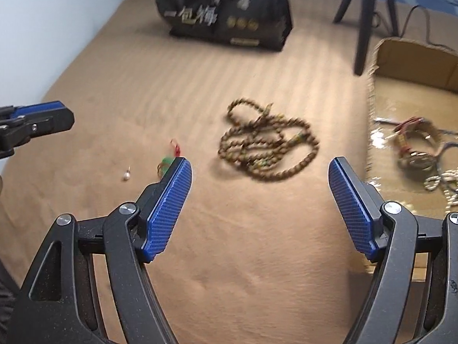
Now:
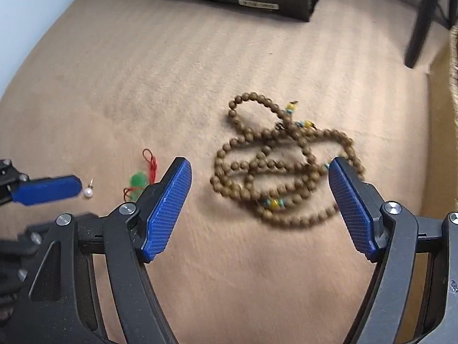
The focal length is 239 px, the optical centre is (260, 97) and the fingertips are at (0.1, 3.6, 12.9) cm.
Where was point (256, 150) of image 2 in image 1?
[247, 134]
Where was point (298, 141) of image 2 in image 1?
[273, 127]
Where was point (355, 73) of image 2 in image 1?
[313, 83]
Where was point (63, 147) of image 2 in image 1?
[100, 149]
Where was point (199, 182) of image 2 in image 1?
[210, 156]
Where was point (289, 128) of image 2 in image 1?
[267, 119]
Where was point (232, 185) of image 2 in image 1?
[232, 156]
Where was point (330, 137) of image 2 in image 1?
[295, 123]
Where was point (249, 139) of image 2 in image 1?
[242, 128]
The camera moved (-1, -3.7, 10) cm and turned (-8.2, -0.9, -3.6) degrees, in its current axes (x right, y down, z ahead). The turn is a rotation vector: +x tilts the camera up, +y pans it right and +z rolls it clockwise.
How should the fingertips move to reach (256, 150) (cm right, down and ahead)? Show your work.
Same point in image 1: (247, 134)
Lens distortion: small
Without the rotation = (247, 134) rotated by (8.2, 0.9, 3.6) degrees = (250, 99)
Parallax in y = 99 - 150 = -51 px
Pixels from centre = 99 - 97 = 2 px
Depth = (focal length × move down - pixels from centre × move ahead) / parallax = (239 × (-3.7) - 2 × 10) / (-51) = (-884.3 - 20) / (-51) = -904.3 / (-51) = 17.7 cm
Right of the camera = (x - centre x) × depth / focal length = (256 - 260) × 17.7 / 239 = -0.3 cm
Down from the camera = (y - centre y) × depth / focal length = (150 - 97) × 17.7 / 239 = 3.9 cm
Offset = (right, down, depth) - fingertips = (-0.3, 3.9, 17.7) - (0.1, 3.6, 12.9) = (-0.4, 0.3, 4.8) cm
Would closing now pinch that exact spot? no
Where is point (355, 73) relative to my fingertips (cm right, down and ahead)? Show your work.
Same point in image 1: (313, 83)
Lens distortion: too large to triangulate
Depth ≈ 20.7 cm
Right of the camera ≈ 8.8 cm
Down from the camera ≈ -2.2 cm
Offset = (right, down, depth) - fingertips = (8.8, -2.2, 20.7) - (0.1, 3.6, 12.9) = (8.7, -5.8, 7.8) cm
Would closing now pinch that exact spot? no
